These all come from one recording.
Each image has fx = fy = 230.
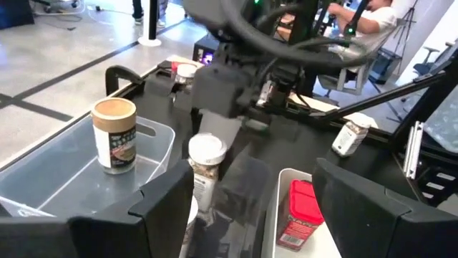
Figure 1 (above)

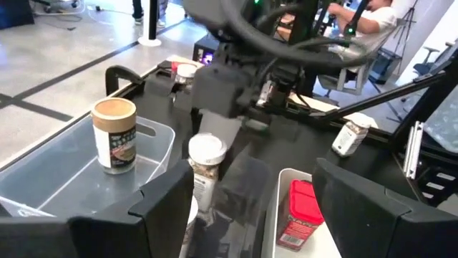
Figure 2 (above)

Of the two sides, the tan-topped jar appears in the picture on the left.
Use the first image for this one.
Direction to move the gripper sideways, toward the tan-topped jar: left.
